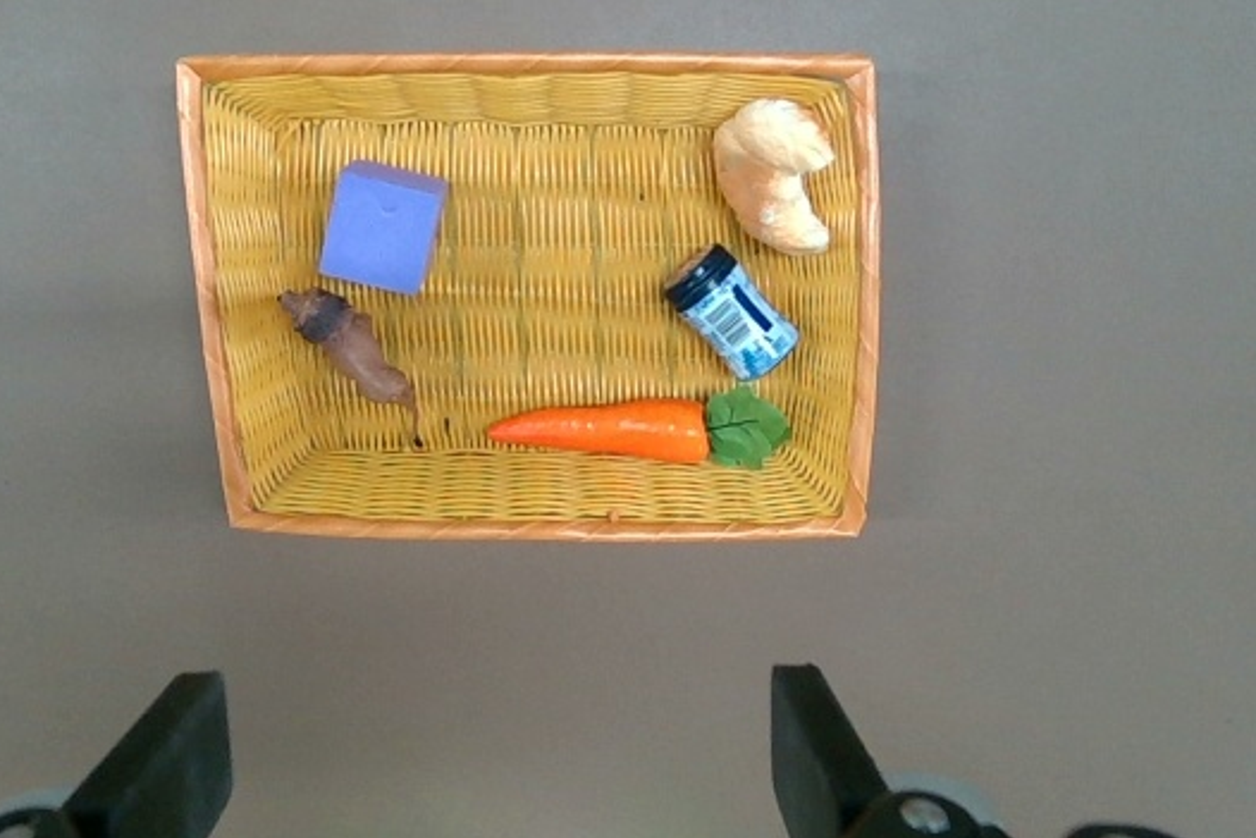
Prompt: Work out how far the yellow basket at (571, 156) is from the camera's viewpoint.
(A) 29.0 centimetres (B) 58.0 centimetres (C) 232.6 centimetres (D) 116.1 centimetres
Response: B

Prompt: Measure the width of the yellow basket at (571, 156) from the image.
(A) 97.9 centimetres (B) 62.2 centimetres (C) 39.5 centimetres (D) 154.1 centimetres
Response: C

Prompt: What's the purple block at (385, 208)'s width?
(A) 6.3 centimetres (B) 3.7 centimetres
Response: A

Prompt: Estimate the distance between the camera and the purple block at (385, 208).
(A) 52.7 centimetres (B) 31.9 centimetres (C) 87.2 centimetres (D) 144.2 centimetres
Response: A

Prompt: Calculate the distance from the purple block at (385, 208) to the yellow basket at (571, 156).
(A) 5.9 centimetres (B) 12.6 centimetres
Response: B

